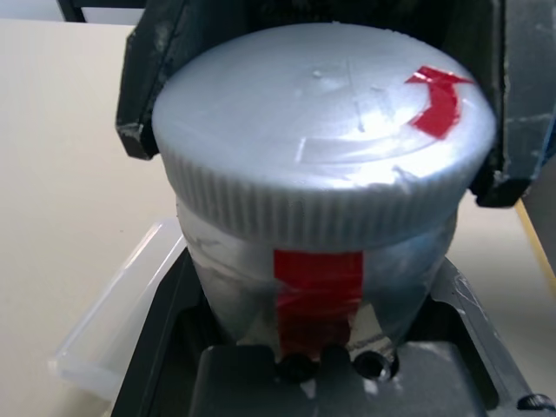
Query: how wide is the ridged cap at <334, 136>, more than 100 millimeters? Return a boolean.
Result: False
